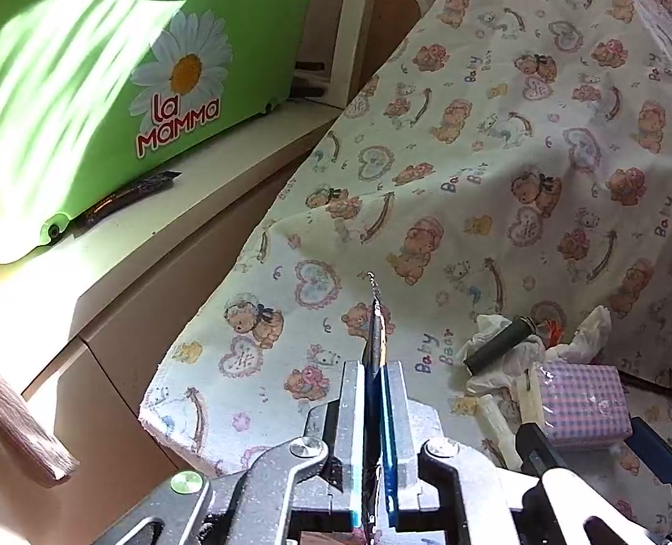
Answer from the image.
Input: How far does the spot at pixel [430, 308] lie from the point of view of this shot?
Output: 10.0in
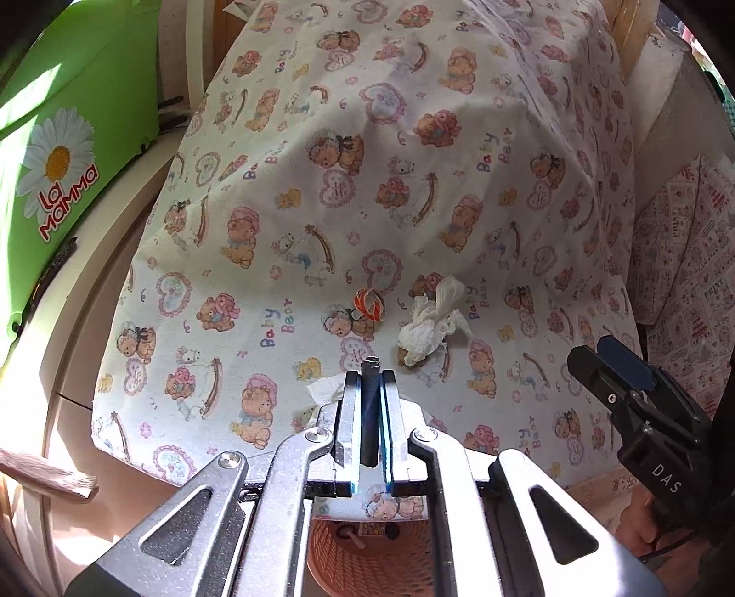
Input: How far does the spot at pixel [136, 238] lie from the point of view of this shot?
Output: 9.5in
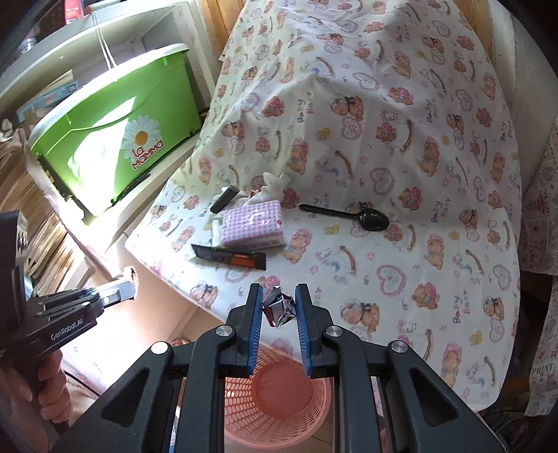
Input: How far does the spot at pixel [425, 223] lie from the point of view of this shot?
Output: 8.9in
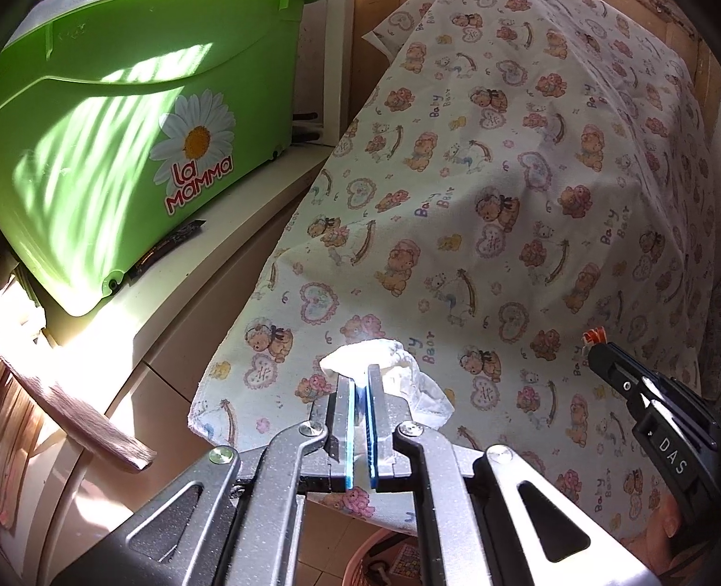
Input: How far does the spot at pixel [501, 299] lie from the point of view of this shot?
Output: 8.8in
